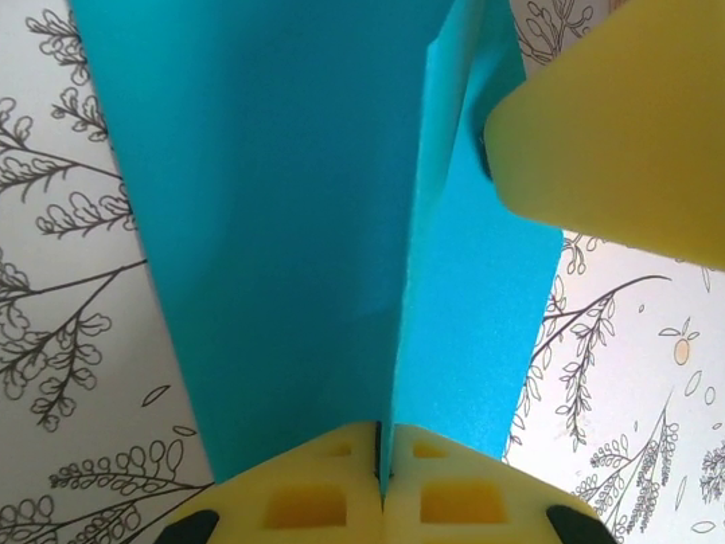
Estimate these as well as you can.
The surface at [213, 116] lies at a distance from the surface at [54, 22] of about 1.1 inches.
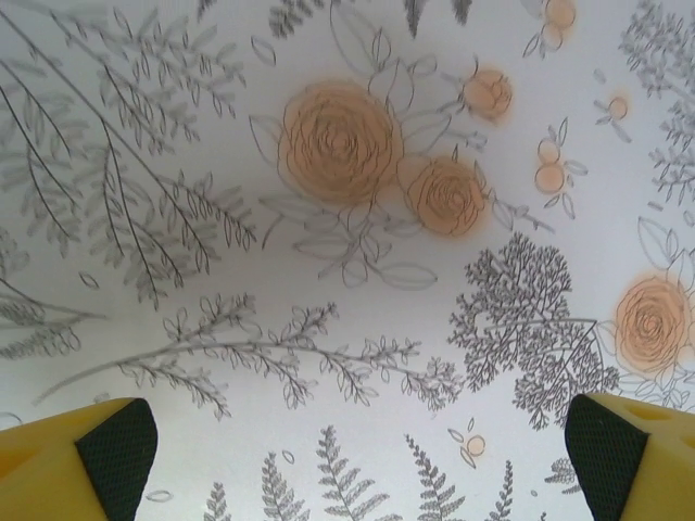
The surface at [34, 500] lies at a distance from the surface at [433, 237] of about 4.7 inches.
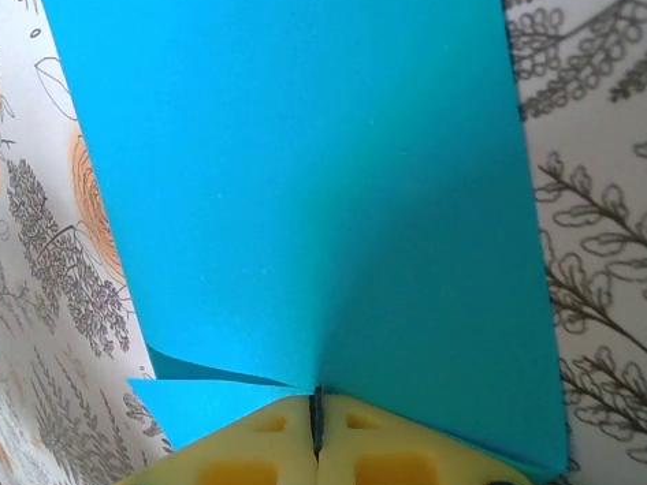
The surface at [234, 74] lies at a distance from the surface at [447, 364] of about 2.1 inches.
